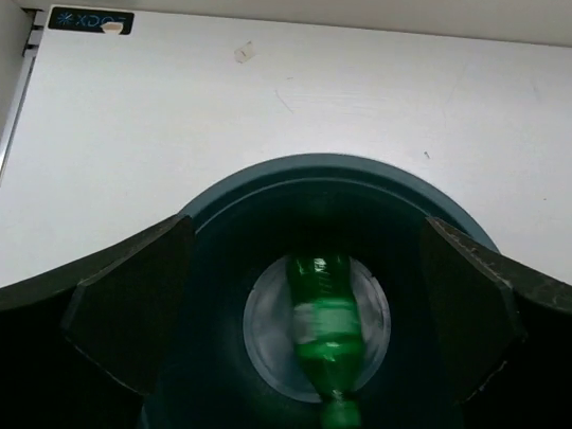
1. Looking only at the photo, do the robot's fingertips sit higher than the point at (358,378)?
Yes.
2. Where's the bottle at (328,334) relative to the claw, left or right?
right
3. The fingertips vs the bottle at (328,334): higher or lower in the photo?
Higher.
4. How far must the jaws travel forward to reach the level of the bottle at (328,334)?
3.1 cm.
